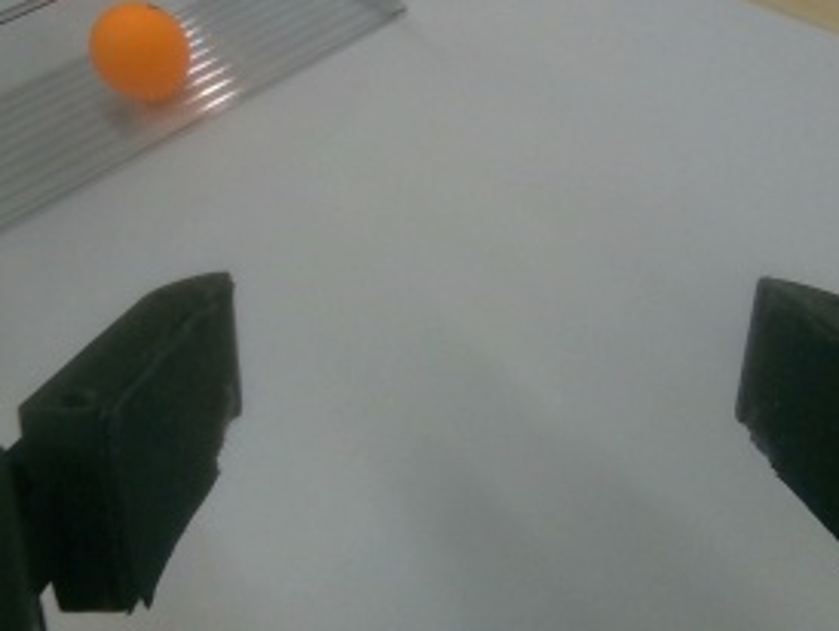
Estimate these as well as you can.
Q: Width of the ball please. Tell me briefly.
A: It measures about 0.04 m.
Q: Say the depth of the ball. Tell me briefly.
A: It's 0.27 m away.
